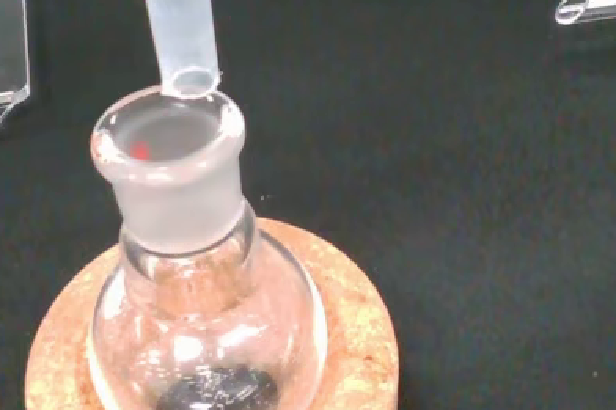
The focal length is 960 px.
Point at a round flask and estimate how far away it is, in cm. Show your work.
Location: (209, 322)
Opposite edges: (110, 275), (310, 279)
Apparent span = √((310 − 110)² + (279 − 275)²) = 200 px
Real span ≈ 4.1 cm
Depth = focal length × real span / apparent span = 960 × 4.1 / 200 = 19.7 cm
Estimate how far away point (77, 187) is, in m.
0.29
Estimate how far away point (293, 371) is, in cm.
19.0
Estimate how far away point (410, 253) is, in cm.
26.1
